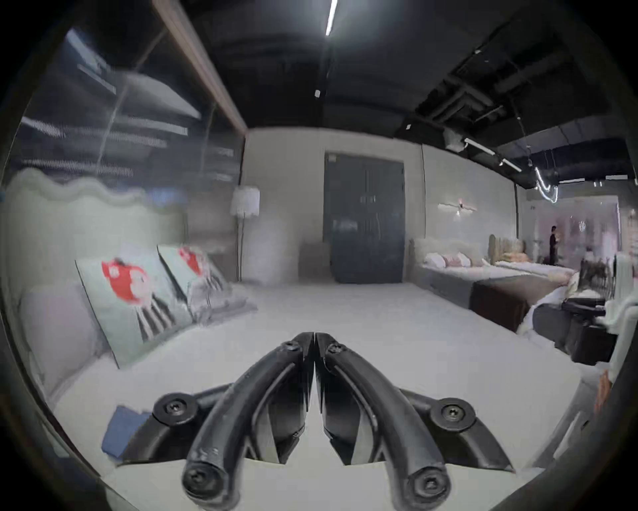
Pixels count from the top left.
[request] Of the point at (182, 369) and the point at (395, 174), is the latter farther from the camera? Answer yes or no.
[reply] Yes.
[request] how much further is the point at (275, 188) than the point at (357, 92) from the cam
Use a full sentence.
[reply] The depth gap between the point at (357, 92) and the farther point at (275, 188) is 1.06 m.
[request] Which would the camera see as farther away: the point at (465, 170) or the point at (200, 119)? Use a full sentence.
[reply] Of the two, the point at (465, 170) and the point at (200, 119), the farther is the point at (465, 170).
